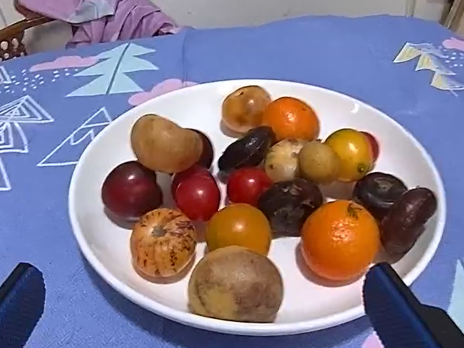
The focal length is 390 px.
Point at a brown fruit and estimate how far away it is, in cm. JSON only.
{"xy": [235, 293], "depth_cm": 16.4}
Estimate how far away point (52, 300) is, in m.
0.219
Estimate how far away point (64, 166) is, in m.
0.328
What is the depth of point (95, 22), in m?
0.992
